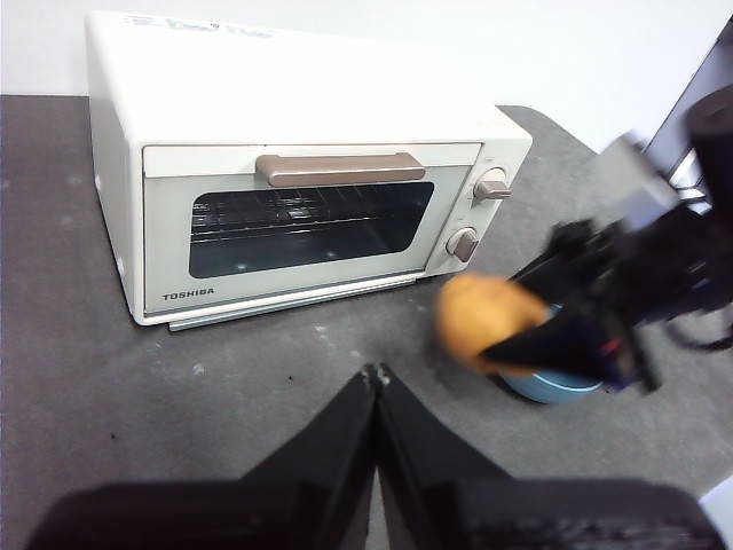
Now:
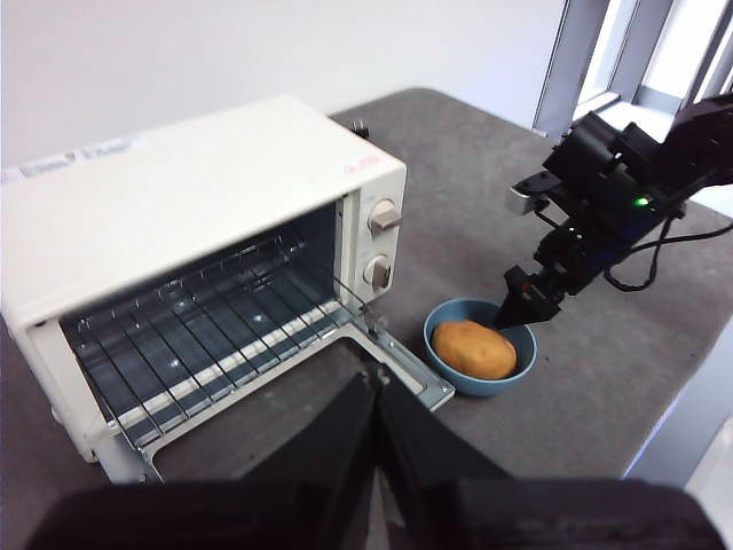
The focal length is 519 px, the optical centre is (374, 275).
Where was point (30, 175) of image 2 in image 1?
[173, 27]
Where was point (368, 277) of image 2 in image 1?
[450, 247]
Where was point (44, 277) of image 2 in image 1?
[168, 111]
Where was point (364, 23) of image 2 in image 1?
[501, 26]
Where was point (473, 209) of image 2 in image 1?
hidden
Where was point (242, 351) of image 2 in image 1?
[309, 273]
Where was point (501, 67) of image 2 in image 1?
[610, 118]
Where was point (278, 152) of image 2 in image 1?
[411, 89]
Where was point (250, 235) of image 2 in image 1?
[370, 146]
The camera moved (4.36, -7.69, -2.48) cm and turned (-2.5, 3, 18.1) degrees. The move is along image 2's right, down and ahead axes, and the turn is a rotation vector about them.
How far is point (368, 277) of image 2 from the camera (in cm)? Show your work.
Same point in image 1: (450, 247)
Lens distortion: small
Corrected for the turn = (450, 247) rotated by (2.5, -3, -18.1) degrees = (407, 207)
Shift in y = 207 - 277 = -70 px
Pixels from centre = 207 - 275 = -68 px
Depth = (focal length · move down - pixels from centre · move ahead) / shift = (519 · (-7.69) - (-68) · (-2.48)) / (-70) = (-3991.11 - 168.64) / (-70) = -4159.75 / (-70) = 59.4 cm
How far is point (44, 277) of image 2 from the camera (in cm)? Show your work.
Same point in image 1: (168, 111)
Lens distortion: small
Corrected for the turn = (168, 111) rotated by (2.5, -3, -18.1) degrees = (87, 161)
Shift in y = 161 - 277 = -116 px
Pixels from centre = 161 - 275 = -114 px
Depth = (focal length · move down - pixels from centre · move ahead) / shift = (519 · (-7.69) - (-114) · (-2.48)) / (-116) = (-3991.11 - 282.72) / (-116) = -4273.83 / (-116) = 36.8 cm
